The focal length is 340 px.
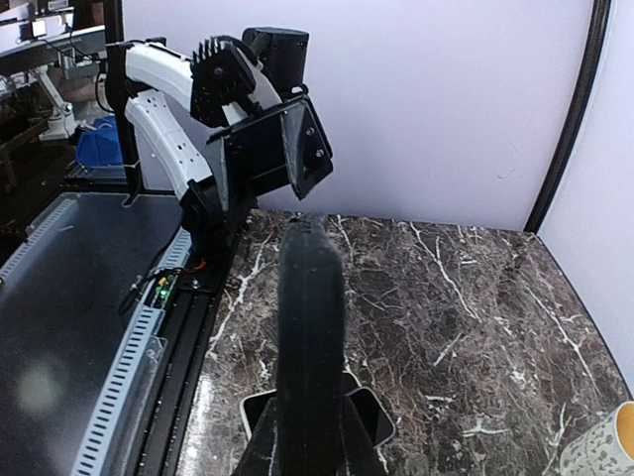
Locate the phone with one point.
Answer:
(365, 412)

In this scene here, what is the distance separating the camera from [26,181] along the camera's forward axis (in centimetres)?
223.0

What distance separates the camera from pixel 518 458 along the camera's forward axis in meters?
0.31

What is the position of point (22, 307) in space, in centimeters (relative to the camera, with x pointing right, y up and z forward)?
(-49.7, -12.0, 43.8)

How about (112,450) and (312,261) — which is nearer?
(312,261)

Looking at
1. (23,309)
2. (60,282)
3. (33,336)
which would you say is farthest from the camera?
(60,282)

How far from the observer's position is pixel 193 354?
43.1 centimetres

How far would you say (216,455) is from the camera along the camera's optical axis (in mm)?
62

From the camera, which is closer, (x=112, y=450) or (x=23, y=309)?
(x=112, y=450)

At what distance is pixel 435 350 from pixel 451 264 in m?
0.22

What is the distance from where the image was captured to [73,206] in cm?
69.1

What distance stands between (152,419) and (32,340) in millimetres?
255

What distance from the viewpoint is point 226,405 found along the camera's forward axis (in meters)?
0.38

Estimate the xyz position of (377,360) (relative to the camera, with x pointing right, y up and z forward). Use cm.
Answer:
(9.7, -16.8, 44.4)

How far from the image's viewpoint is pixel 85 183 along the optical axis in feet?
2.51

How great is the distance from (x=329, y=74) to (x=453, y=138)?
0.971 feet

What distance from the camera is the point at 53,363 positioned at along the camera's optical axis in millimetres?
375

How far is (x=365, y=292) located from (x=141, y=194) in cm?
56.5
